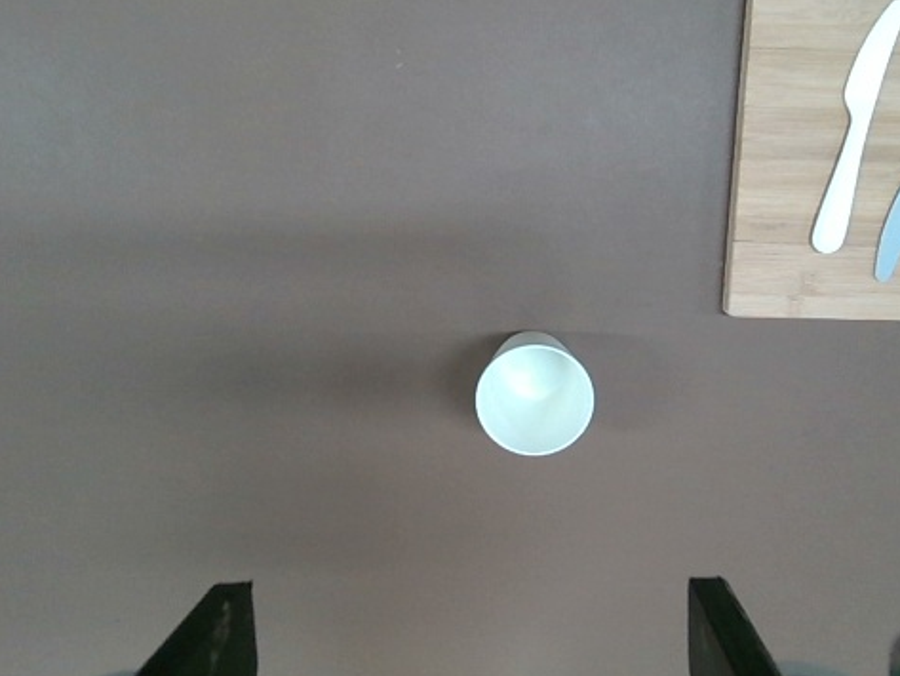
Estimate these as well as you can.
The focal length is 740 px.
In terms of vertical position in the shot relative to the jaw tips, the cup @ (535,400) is further up.
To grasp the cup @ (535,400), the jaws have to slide right.
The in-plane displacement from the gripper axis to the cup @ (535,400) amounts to 3 centimeters to the right and 4 centimeters down.
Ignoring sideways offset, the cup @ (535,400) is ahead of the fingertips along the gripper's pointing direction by 38 centimeters.
